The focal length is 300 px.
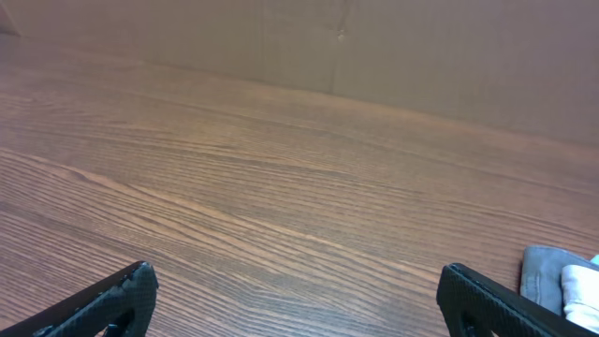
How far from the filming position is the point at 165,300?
0.251m

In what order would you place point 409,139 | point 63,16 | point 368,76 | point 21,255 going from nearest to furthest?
point 21,255, point 409,139, point 368,76, point 63,16

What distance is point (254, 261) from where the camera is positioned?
11.37 inches

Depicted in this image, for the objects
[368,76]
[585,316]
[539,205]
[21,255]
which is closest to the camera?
[585,316]

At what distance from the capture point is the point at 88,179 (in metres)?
0.362

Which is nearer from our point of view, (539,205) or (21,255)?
(21,255)

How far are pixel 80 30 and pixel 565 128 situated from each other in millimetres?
1028

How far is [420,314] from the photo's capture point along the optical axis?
0.258 meters

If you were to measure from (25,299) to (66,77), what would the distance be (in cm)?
51.0

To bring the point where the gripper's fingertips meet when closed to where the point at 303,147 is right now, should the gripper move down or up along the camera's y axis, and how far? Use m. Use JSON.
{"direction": "up", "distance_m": 0.064}

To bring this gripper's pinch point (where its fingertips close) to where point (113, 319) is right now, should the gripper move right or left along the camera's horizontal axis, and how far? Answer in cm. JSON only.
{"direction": "left", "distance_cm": 4.5}

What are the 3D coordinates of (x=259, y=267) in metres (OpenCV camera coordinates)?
(-0.035, 0.093, 0.284)

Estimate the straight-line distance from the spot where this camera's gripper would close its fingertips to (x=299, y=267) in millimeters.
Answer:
201

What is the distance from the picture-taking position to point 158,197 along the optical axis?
0.346 meters

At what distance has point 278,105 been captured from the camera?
56.1cm

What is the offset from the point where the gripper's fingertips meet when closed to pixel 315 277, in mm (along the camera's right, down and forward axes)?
(18, 67, 185)

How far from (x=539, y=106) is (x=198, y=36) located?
0.655 m

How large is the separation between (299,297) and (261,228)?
85mm

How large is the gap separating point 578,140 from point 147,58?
2.909ft

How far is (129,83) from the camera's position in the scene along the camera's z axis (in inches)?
23.33

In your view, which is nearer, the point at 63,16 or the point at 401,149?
the point at 401,149

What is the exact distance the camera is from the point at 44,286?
9.93 inches

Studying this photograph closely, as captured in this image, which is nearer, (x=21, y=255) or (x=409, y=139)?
(x=21, y=255)

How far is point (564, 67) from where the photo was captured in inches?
18.85

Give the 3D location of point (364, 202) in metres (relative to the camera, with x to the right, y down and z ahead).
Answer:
(0.082, 0.043, 0.367)

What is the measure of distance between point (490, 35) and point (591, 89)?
185mm

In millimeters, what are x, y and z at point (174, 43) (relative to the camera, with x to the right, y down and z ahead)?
(-265, -269, 656)
